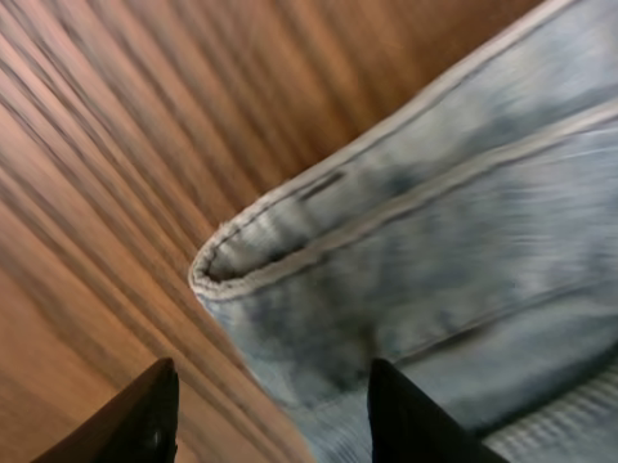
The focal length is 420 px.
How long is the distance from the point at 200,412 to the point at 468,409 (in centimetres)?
8.4

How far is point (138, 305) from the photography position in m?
0.11

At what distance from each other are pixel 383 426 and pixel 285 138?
63mm

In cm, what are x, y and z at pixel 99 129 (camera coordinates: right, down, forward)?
(-4.7, -2.3, 9.0)

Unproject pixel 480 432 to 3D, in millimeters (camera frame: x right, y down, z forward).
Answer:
(52, 62, 131)

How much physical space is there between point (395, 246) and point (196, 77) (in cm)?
5.9

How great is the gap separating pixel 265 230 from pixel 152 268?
0.109ft

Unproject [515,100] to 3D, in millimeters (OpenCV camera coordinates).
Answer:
(41, -26, 86)

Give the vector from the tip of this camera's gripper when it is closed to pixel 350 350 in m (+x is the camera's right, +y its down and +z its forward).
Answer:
(0.020, -0.001, 0.022)

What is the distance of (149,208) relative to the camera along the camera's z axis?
99 mm

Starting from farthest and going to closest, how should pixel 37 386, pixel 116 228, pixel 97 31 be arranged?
pixel 37 386
pixel 116 228
pixel 97 31

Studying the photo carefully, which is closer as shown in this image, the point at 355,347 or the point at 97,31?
the point at 97,31

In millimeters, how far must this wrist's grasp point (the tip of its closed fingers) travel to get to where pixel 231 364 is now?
34

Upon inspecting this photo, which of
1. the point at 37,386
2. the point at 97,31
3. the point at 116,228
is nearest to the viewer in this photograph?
the point at 97,31

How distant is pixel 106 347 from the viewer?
0.12 meters

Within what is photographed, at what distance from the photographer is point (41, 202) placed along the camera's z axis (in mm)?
98

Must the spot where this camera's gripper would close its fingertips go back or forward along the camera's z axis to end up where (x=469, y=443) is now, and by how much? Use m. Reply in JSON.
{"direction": "back", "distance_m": 0.033}

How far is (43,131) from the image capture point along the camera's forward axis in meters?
0.09

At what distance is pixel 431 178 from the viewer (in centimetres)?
9.3

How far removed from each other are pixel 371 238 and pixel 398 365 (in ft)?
0.14

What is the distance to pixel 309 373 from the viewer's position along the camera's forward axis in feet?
0.40

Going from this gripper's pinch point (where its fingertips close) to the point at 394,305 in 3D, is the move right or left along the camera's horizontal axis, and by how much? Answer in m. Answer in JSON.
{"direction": "right", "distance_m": 0.030}

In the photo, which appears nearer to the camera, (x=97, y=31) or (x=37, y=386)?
(x=97, y=31)

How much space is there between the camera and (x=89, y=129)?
90 millimetres

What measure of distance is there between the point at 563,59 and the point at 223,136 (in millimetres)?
69

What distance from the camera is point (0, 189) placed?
9.6 centimetres
